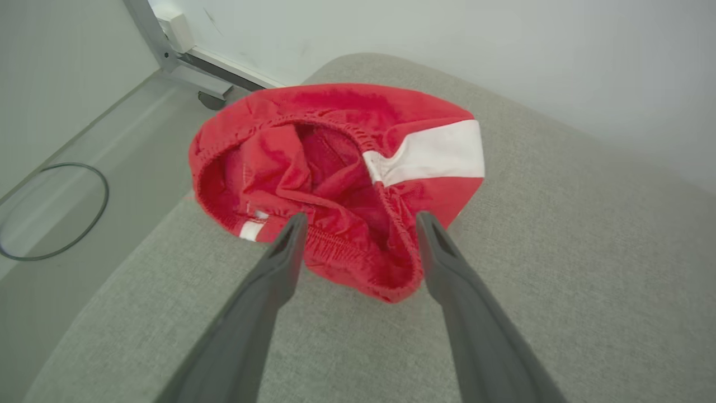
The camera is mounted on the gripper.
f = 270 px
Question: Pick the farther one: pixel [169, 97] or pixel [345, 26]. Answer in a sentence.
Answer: My answer is pixel [169, 97].

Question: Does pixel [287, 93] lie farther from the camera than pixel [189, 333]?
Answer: Yep.

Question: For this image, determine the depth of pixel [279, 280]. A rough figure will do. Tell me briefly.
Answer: Somewhere near 8 centimetres.

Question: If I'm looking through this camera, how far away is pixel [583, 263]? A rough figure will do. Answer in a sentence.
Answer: It's about 22 centimetres away.

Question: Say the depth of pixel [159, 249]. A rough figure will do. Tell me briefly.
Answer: Roughly 20 centimetres from the viewpoint.

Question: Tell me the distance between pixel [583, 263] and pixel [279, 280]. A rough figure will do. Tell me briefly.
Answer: Best guess: 25 centimetres.

